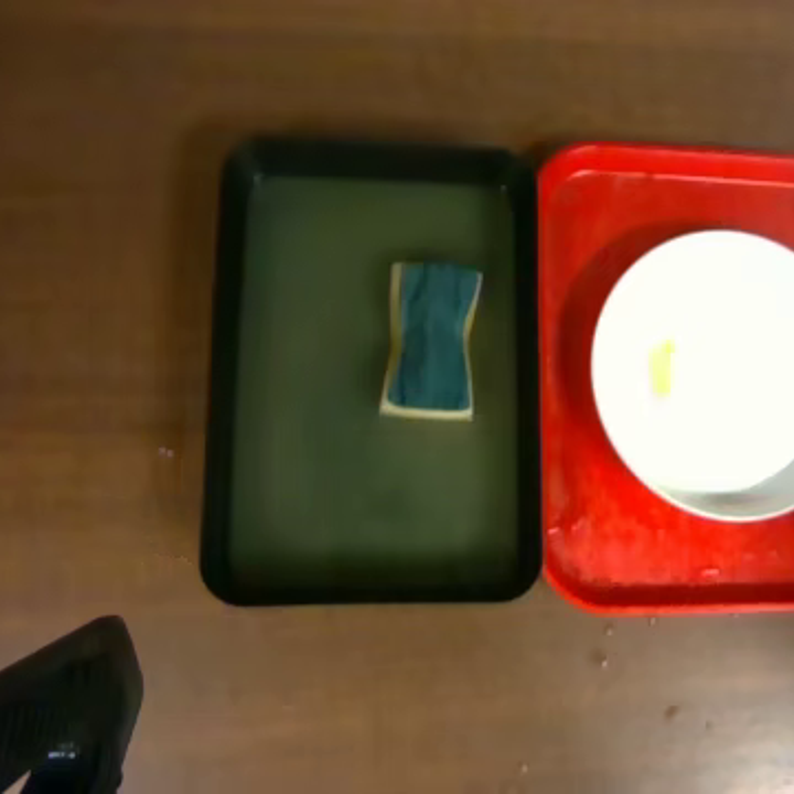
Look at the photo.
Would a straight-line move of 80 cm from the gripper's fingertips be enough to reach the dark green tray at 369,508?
yes

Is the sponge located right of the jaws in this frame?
no

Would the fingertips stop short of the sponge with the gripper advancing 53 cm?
no

